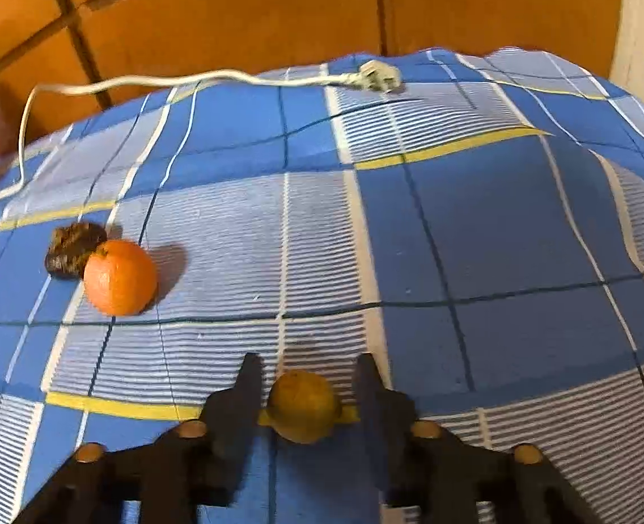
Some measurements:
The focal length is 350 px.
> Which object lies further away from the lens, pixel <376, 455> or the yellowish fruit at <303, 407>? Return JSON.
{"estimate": "yellowish fruit at <303, 407>"}
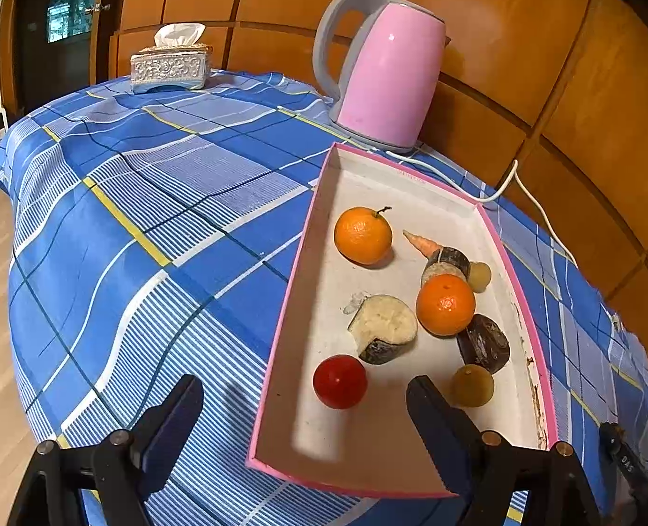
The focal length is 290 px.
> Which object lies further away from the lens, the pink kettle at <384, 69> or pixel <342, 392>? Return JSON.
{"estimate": "pink kettle at <384, 69>"}
